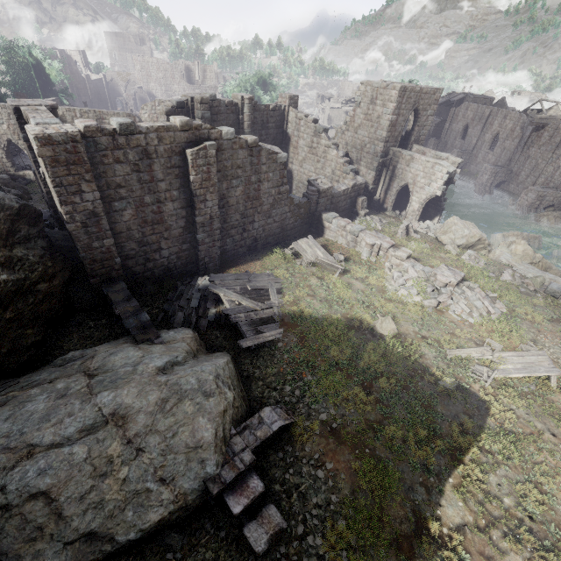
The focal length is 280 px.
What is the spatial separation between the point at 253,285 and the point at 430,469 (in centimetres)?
957

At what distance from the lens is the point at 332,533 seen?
6.82m

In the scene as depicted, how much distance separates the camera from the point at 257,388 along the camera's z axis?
1001cm

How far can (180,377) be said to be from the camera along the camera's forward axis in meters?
8.08

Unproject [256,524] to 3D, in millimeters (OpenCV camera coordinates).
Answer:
(-573, 5803, 6668)

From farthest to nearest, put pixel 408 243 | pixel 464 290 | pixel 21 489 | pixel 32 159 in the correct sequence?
pixel 408 243, pixel 464 290, pixel 32 159, pixel 21 489

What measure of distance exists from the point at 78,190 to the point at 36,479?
28.7 feet

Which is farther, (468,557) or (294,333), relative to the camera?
(294,333)

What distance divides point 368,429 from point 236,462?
4.32m

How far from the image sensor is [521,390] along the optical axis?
10422mm

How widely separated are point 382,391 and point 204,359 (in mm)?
6410

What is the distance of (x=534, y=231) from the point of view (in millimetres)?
32125

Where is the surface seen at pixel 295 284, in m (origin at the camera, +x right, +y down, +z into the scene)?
(0.85, 0.22, 15.53)

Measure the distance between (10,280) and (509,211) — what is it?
162ft

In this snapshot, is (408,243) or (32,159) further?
(408,243)

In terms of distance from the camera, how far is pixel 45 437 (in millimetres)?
6895

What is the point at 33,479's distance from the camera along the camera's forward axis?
249 inches

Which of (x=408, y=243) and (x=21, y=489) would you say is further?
(x=408, y=243)

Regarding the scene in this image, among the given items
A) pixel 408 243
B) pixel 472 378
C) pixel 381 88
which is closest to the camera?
pixel 472 378

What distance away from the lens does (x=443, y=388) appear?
10.2m

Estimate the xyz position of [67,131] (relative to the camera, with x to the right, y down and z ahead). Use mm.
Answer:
(-6885, -4841, 9086)

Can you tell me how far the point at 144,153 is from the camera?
11.2 metres

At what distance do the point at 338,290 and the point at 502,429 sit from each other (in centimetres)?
822
